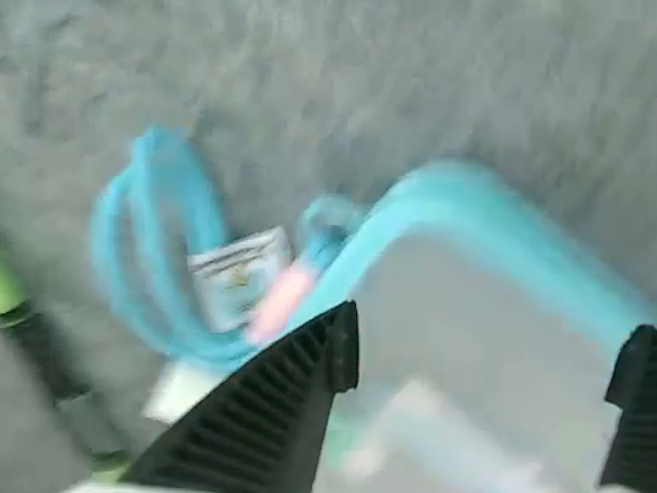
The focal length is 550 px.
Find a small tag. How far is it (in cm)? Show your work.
Pixel: (234, 274)
Edge pixels: (198, 297), (285, 267)
Size in pixels = sqrt((285 - 198)^2 + (297 - 267)^2) = 92 px
True size ≈ 3.1 cm
Distance from the camera = focal length * true size / size in pixels = 550 * 3.1 / 92 = 18.5 cm
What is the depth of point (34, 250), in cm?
17.8
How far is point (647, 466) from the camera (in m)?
0.084
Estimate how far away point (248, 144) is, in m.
0.169
